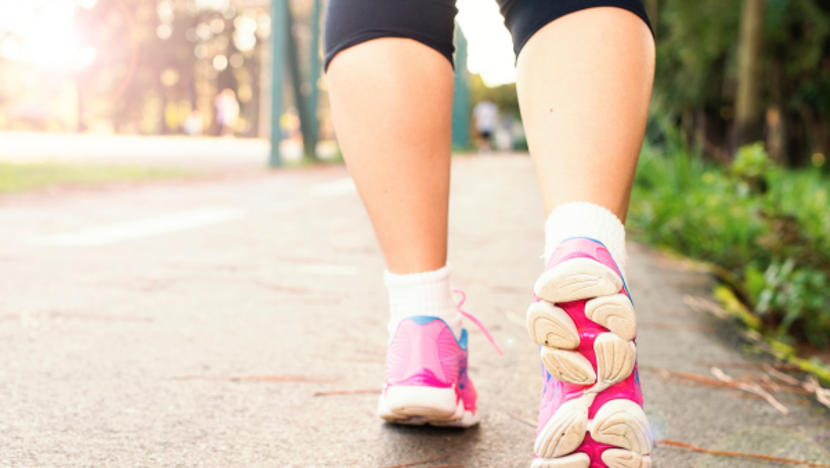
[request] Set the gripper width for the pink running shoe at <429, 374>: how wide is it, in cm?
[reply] roughly 7.4 cm
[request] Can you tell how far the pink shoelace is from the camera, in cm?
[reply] roughly 110.2 cm
